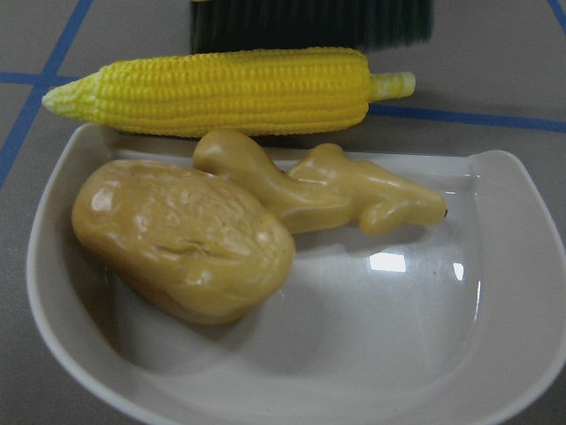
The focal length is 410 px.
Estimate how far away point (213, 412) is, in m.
0.173
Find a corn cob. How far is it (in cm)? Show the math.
Position in the image: (313, 88)
Edges: (42, 100), (413, 87)
Span in pixels = sqrt((413 - 42)^2 + (100 - 87)^2) = 371 px
Physical span ≈ 21.2 cm
Depth = focal length * physical span / span in pixels = 410 * 21.2 / 371 = 23.4 cm
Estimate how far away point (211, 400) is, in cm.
17.6
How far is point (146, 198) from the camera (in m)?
0.161
